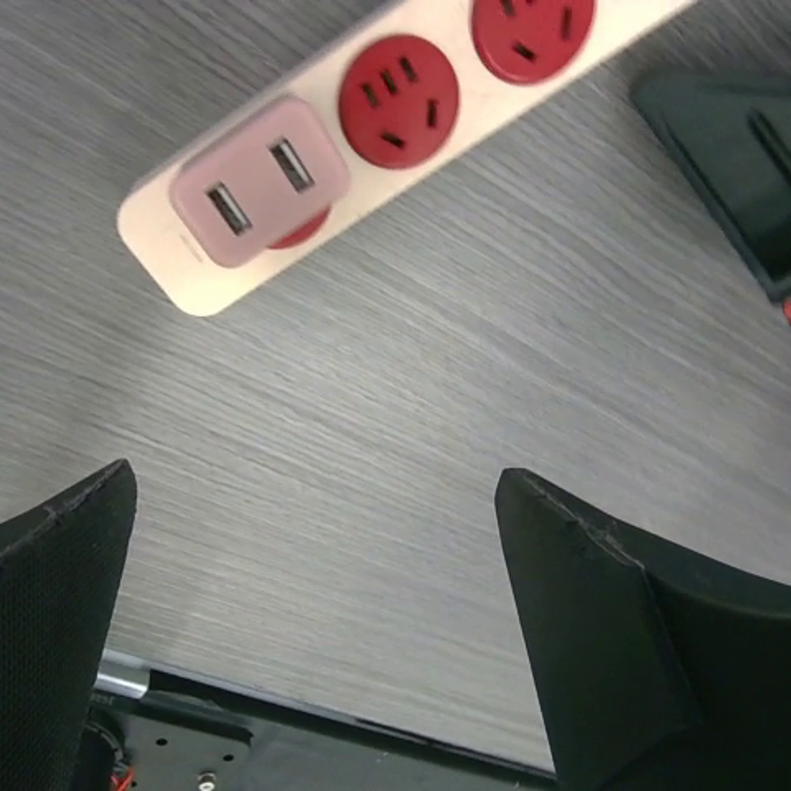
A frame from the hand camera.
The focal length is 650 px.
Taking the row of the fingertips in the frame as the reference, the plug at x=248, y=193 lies above it.
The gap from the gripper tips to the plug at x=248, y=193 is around 70 millimetres.
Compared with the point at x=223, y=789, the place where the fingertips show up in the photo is higher.
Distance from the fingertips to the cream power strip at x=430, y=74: 123 millimetres.
